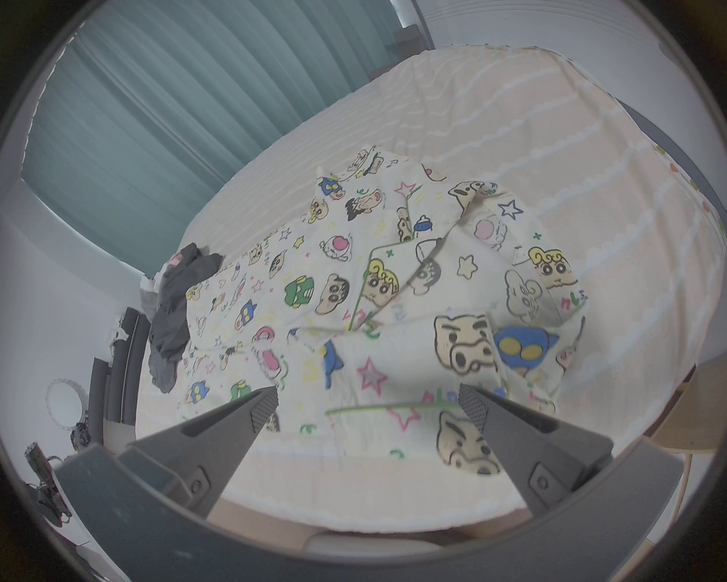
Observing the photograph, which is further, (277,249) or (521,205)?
(277,249)

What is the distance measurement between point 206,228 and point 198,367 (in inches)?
29.40

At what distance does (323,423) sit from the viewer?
0.158 metres

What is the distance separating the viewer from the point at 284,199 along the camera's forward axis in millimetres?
416

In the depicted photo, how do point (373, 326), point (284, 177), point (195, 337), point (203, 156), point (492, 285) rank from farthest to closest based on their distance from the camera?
1. point (203, 156)
2. point (284, 177)
3. point (195, 337)
4. point (373, 326)
5. point (492, 285)

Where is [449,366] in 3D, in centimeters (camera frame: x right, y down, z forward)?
(5.5, 4.8, 11.5)

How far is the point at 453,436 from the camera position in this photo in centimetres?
10.2

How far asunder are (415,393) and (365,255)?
14.6cm

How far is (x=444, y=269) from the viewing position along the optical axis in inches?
7.20

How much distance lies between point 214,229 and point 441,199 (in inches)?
32.36

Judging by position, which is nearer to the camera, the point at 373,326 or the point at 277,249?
the point at 373,326

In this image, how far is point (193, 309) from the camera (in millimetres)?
363

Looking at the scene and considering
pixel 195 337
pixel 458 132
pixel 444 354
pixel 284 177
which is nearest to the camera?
pixel 444 354

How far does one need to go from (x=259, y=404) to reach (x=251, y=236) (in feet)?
1.433

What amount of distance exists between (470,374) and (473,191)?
16.8 centimetres

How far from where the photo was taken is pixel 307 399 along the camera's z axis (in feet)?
0.568

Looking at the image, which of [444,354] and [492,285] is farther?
[492,285]

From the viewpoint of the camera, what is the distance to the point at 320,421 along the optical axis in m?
0.159

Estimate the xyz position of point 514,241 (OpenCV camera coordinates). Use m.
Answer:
(0.147, -0.049, 0.158)

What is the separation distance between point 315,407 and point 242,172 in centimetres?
125.0

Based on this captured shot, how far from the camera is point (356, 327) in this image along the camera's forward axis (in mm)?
186

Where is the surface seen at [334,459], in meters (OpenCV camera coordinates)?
(-0.026, 0.155, 0.146)

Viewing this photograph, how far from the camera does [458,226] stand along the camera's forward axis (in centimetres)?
18.2
